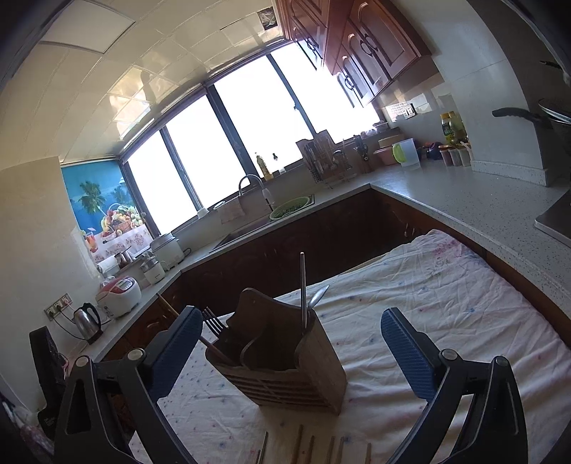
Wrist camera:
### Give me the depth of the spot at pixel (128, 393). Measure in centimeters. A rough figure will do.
4

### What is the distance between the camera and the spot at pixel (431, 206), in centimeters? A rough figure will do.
51

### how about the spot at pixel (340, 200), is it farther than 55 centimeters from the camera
Yes.

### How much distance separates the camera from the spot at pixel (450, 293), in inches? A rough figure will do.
12

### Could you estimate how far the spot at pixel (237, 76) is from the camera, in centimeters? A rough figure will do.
162

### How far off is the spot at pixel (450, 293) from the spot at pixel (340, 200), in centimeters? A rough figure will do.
98

